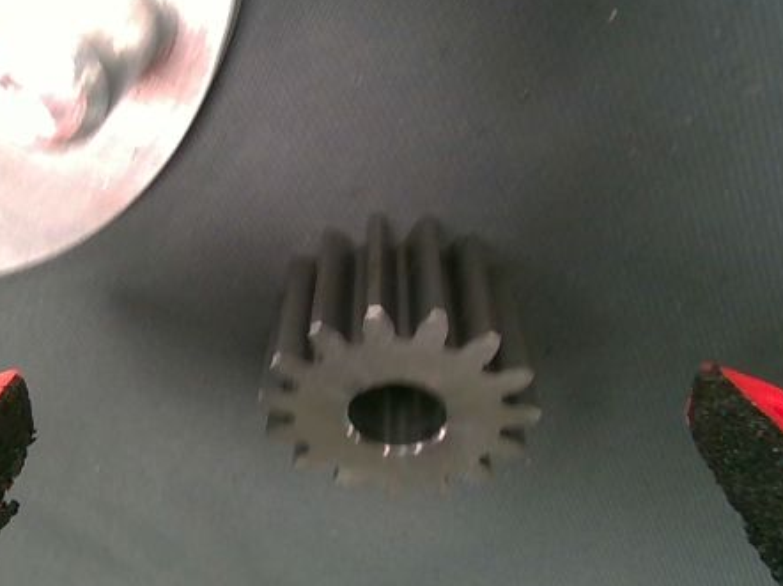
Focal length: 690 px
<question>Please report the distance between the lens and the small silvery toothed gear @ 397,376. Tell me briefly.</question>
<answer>Close to 0.099 m.</answer>
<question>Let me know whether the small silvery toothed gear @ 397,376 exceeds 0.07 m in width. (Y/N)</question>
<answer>N</answer>
